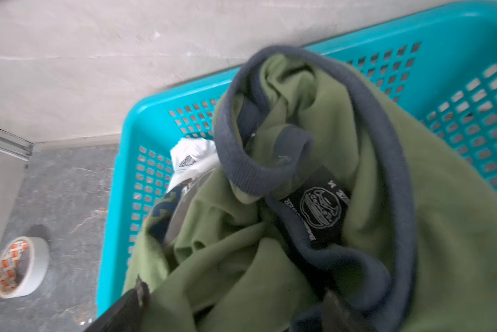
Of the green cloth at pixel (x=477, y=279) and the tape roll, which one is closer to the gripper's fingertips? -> green cloth
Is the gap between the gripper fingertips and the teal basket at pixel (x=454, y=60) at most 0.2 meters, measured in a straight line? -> nope
